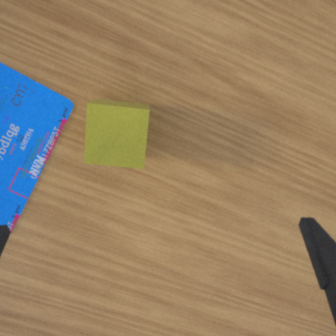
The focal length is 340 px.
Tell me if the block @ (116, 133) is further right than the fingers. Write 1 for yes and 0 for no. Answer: 0
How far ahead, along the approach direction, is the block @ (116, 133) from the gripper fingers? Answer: 5.2 cm
